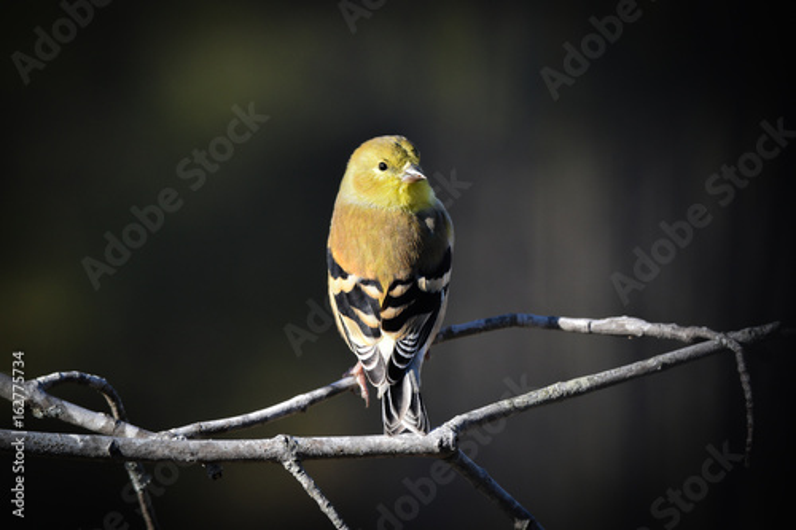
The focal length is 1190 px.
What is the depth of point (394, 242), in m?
0.459
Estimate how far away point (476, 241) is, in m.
0.472
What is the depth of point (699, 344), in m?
0.376
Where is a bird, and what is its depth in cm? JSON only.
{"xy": [390, 276], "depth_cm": 44.9}
